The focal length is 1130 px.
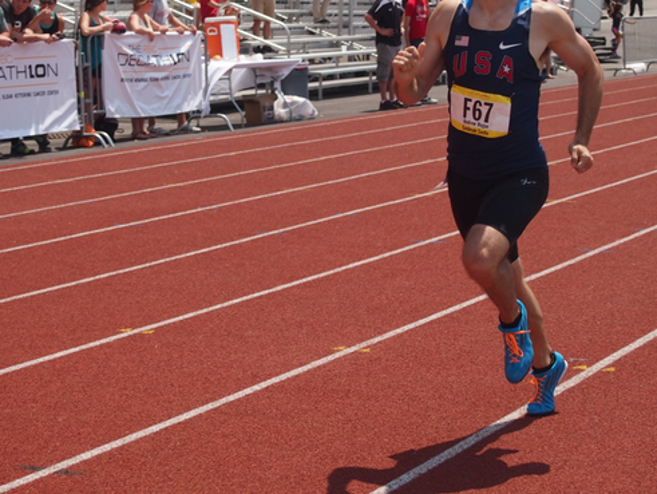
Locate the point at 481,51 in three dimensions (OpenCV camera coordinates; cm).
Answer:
(61, -78, 447)

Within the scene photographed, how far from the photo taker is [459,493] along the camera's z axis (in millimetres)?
4085

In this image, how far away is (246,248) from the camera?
819 centimetres

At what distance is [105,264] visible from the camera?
7816 millimetres

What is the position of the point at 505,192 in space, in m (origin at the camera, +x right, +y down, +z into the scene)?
(0.71, -0.22, 4.48)

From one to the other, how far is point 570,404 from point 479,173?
3.84 ft

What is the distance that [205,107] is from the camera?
15764mm

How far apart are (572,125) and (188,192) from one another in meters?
6.76

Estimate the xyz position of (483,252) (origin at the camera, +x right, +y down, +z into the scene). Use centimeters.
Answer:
(59, 2, 429)

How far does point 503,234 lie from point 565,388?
1.14 m

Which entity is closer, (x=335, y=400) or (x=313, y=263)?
(x=335, y=400)

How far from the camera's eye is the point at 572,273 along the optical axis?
23.9 ft

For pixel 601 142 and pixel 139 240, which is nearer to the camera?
pixel 139 240

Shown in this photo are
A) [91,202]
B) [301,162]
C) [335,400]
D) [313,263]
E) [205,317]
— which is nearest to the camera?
[335,400]

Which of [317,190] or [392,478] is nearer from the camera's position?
[392,478]

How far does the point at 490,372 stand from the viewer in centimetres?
541

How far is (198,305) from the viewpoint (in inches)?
264

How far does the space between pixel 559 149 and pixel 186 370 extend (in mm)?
8422

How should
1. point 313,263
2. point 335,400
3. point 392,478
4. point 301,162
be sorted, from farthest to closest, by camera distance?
1. point 301,162
2. point 313,263
3. point 335,400
4. point 392,478

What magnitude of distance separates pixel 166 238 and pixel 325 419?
402 centimetres

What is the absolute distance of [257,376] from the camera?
17.8ft

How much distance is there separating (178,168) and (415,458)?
26.9 ft

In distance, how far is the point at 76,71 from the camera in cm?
1381
